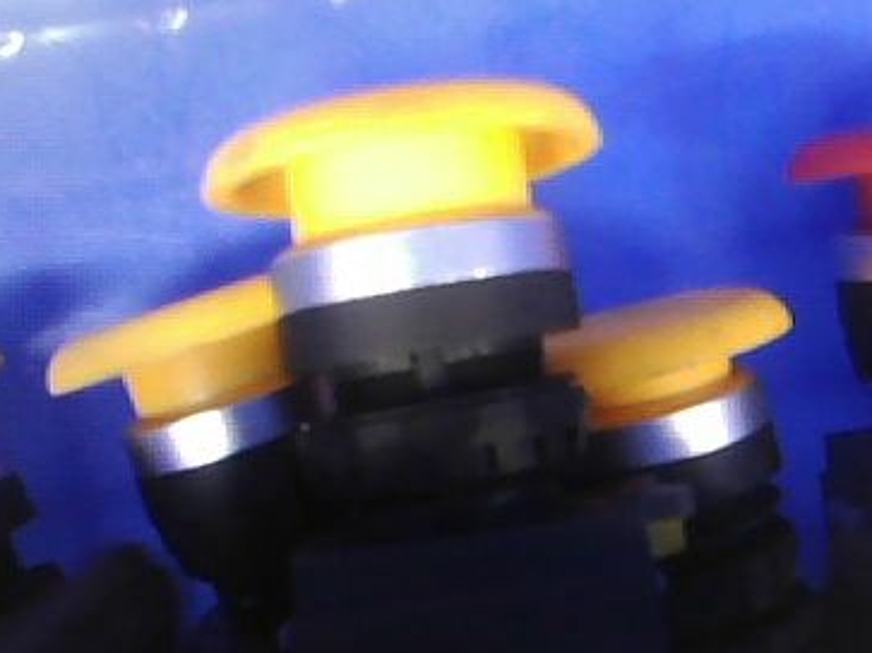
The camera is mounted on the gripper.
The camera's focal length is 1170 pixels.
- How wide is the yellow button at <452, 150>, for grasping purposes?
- 1.2 centimetres or so.
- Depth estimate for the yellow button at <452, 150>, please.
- About 10.5 centimetres.
